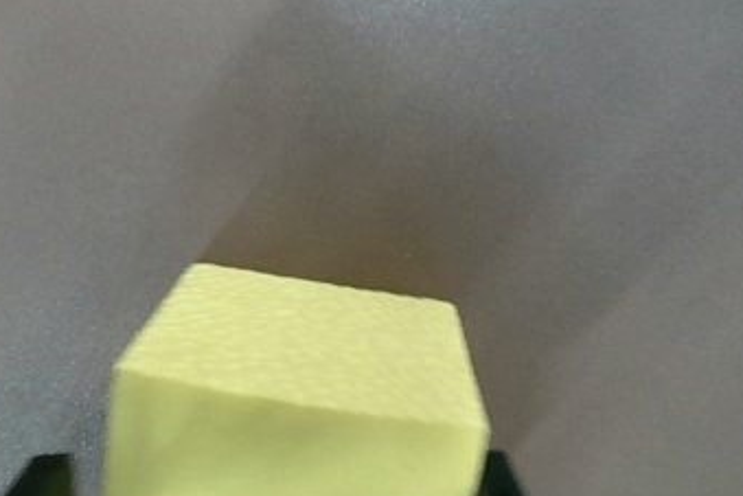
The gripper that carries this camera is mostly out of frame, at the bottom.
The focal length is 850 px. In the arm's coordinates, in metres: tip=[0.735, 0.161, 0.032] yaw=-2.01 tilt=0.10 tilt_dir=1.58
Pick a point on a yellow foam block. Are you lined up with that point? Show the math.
Yellow foam block: pixel (299, 448)
Where the gripper would land: (269, 481)
Gap right in the image ≈ 0.009 m
Gap up in the image ≈ 0.020 m
Image right, in the arm's axes = (cos(yaw), sin(yaw)) = (cos(-2.01), sin(-2.01)) = (-0.425, -0.905)
Image up, in the arm's axes = (-sin(yaw), cos(yaw)) = (0.905, -0.425)
Move = gap right × image right + gap up × image up = 0.009 × (-0.425, -0.905) + 0.020 × (0.905, -0.425) = (0.014, -0.017) m
Goal = tip + move = (0.735, 0.161) + (0.014, -0.017) = (0.749, 0.144) m
Distance to move = √(0.014² + (-0.017)²) = 0.022 m
Lined up (within 0.02 m)? 0.022 ≥ 0.02, so no
